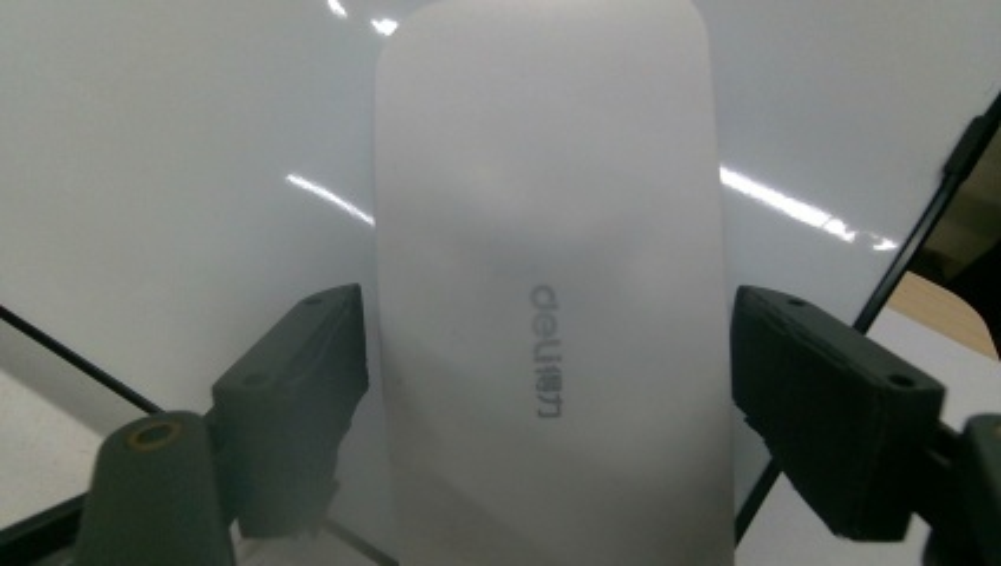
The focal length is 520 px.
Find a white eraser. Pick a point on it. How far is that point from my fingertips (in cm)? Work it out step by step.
Where the fingertips would meet: pixel (540, 312), depth ≈ 11.2 cm
White eraser: pixel (551, 229), depth ≈ 8.7 cm
Forward = object depth − fingertip depth = 8.7 − 11.2 = -2.5 cm
Right of the fingertips ≈ 0.0 cm
Down from the fingertips ≈ -1.5 cm
Straight-line distance = √(forward² + right² + down²) = √((-2.5)² + 0.0² + (-1.5)²) = 2.9 cm
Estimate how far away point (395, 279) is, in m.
0.089
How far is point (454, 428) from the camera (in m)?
0.087
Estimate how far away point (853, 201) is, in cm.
10.4
